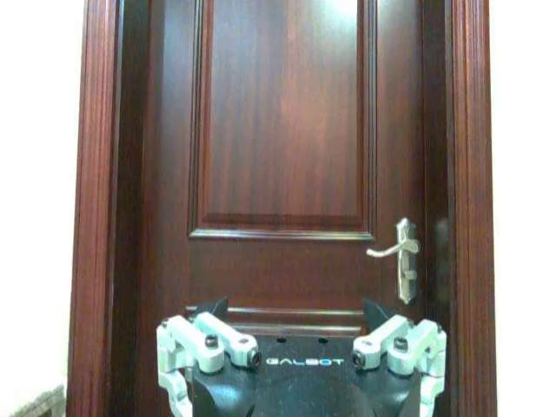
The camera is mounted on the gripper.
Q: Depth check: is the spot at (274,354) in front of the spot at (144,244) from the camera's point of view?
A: yes
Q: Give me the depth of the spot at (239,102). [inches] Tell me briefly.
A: Approximately 26.7 inches.
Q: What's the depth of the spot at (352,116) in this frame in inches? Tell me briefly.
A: Roughly 26.4 inches.
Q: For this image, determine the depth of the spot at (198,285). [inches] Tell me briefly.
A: That's 25.9 inches.
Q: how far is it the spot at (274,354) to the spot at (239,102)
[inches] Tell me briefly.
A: 23.9 inches
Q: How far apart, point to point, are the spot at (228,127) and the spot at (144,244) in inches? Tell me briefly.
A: 11.3 inches or so.
